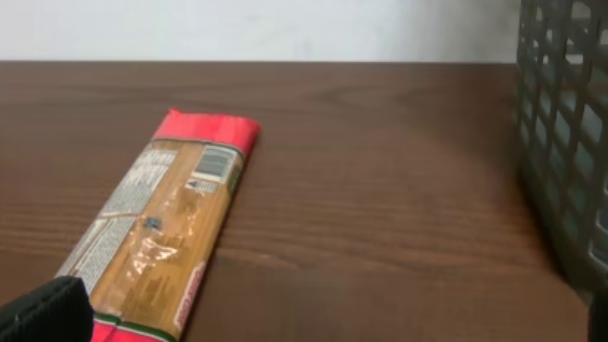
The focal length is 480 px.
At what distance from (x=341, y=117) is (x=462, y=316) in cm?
25.6

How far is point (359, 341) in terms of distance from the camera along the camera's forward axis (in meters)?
0.28

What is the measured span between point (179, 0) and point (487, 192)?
43.4 centimetres

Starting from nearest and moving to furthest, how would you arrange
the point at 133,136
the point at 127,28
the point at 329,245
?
1. the point at 329,245
2. the point at 133,136
3. the point at 127,28

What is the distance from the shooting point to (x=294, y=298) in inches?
12.18

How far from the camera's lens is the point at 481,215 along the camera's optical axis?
36.4cm

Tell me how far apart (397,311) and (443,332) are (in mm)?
29

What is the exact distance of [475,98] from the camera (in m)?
0.52

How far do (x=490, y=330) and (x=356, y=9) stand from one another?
0.42 m

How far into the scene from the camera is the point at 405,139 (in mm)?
457

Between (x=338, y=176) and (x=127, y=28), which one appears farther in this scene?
(x=127, y=28)

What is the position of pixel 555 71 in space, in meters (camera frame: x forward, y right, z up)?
(0.285, 0.154, 0.061)

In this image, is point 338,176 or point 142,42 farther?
point 142,42

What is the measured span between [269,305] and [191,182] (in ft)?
0.39

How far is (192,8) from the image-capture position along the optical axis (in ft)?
1.95

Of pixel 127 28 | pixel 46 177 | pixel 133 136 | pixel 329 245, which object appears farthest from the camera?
pixel 127 28

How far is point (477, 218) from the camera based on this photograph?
1.186ft

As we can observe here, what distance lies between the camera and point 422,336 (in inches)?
11.12

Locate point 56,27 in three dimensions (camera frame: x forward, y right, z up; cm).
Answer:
(62.6, -32.7, 19.1)

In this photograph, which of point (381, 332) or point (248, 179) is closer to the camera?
point (381, 332)

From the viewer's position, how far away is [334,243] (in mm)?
347

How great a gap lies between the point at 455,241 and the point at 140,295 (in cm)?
21.2

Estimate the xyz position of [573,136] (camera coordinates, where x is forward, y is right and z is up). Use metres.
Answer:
(0.263, 0.151, 0.019)
